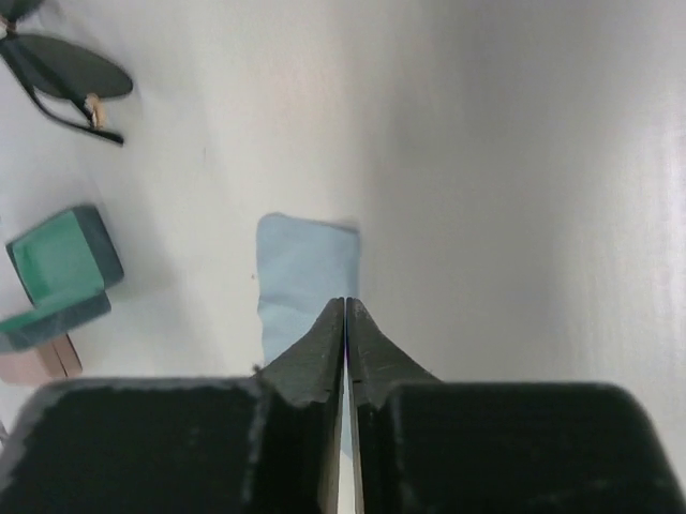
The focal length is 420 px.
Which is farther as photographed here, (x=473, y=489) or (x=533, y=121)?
(x=533, y=121)

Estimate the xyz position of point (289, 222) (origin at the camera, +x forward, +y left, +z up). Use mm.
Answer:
(216, 30, 19)

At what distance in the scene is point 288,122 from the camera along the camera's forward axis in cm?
19.7

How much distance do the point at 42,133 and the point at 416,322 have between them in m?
0.33

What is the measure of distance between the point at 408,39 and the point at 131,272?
26.4cm

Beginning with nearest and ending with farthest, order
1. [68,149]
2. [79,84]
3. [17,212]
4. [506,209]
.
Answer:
[506,209] → [79,84] → [68,149] → [17,212]

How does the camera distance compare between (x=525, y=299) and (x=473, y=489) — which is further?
(x=525, y=299)

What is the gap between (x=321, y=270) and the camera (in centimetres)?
21.5

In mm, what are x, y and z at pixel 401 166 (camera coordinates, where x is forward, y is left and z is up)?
(173, -22, 39)

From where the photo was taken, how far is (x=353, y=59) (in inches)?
6.69

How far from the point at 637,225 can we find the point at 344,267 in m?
0.12

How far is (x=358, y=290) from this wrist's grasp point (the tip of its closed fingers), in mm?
57

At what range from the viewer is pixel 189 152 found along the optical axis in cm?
24.0

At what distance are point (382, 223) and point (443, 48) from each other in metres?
0.07

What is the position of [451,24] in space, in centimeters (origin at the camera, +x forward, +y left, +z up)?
(14.7, -3.7, 8.3)

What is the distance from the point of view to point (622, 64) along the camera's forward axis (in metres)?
0.12

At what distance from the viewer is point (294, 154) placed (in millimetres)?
201

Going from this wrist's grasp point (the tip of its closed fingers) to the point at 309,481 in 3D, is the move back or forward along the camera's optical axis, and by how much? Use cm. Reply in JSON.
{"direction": "back", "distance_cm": 9.1}

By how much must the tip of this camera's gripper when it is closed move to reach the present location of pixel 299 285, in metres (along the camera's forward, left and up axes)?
(0.077, 0.025, 0.003)

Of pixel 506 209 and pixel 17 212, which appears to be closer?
pixel 506 209

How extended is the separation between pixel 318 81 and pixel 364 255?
8.0 cm

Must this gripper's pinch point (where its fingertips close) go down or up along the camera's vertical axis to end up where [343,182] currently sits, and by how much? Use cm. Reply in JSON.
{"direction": "up", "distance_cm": 5.2}

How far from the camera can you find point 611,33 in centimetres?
12.4

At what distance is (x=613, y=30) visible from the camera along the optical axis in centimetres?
12.4

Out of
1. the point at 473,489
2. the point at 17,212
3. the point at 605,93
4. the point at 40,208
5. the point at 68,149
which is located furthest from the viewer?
the point at 17,212

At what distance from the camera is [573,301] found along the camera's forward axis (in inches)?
6.05

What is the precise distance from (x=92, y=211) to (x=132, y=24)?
14.3cm
